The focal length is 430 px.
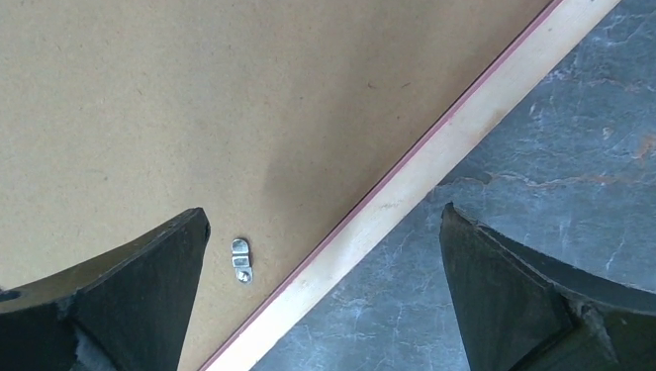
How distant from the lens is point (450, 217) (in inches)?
5.41

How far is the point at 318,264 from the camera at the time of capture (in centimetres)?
20.1

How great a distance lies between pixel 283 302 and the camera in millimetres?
208

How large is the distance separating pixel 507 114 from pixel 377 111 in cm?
5.3

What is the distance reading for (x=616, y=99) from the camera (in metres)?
0.17

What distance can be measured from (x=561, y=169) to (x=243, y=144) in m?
0.14

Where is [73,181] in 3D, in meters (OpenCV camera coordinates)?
(-0.120, -0.002, 0.201)

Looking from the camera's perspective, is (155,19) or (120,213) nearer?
(155,19)

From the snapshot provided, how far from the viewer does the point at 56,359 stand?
0.07 metres

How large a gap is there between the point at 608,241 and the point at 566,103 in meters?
0.07

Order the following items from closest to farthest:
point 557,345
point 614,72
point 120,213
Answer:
point 557,345, point 614,72, point 120,213

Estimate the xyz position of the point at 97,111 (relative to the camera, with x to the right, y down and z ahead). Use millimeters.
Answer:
(-104, -33, 190)

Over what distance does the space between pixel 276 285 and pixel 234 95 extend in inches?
3.64

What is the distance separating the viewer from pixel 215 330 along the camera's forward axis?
219mm

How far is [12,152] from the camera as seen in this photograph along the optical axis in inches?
7.84

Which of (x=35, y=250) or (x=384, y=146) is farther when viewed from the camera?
(x=35, y=250)

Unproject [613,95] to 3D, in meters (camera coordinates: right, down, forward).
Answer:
(0.118, -0.037, 0.175)

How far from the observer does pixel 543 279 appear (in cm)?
8.4

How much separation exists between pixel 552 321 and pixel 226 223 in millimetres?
153

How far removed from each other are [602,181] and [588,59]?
53 mm

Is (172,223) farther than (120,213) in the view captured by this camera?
No

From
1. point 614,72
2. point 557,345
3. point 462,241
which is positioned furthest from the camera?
point 614,72

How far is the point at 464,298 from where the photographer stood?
0.407 feet
